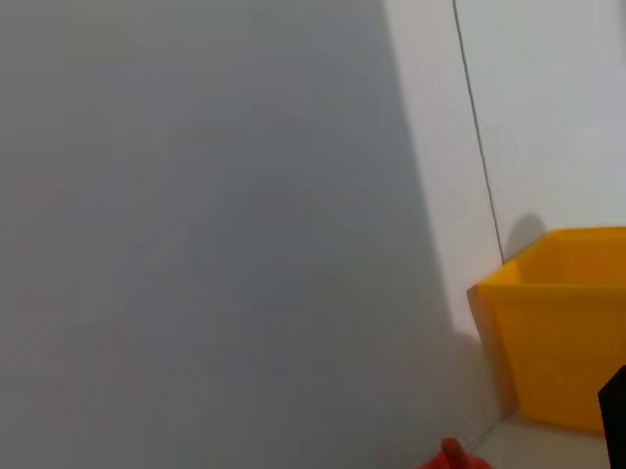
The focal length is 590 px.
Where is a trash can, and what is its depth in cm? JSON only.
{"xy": [555, 300], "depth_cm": 42.2}
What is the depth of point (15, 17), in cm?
26.5
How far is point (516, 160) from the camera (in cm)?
52.1
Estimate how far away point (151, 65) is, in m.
0.30
